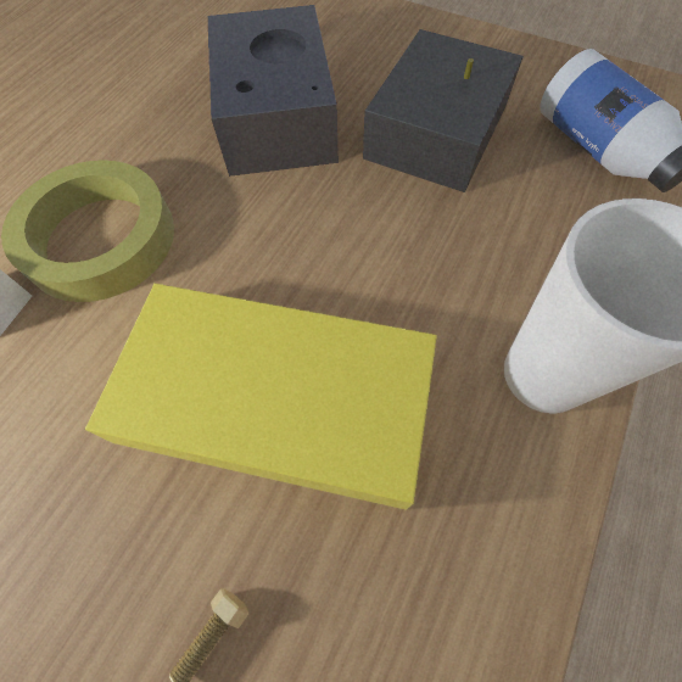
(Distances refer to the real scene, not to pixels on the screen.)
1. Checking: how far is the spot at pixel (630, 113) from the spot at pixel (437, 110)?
Approximately 13cm
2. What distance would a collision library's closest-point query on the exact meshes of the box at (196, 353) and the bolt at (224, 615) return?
Approximately 6cm
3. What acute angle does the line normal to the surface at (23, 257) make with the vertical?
Approximately 0 degrees
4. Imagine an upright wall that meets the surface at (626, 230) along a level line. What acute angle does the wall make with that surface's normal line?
Approximately 85 degrees
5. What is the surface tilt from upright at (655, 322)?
Approximately 6 degrees
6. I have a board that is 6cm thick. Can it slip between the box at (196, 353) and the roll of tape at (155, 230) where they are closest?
No
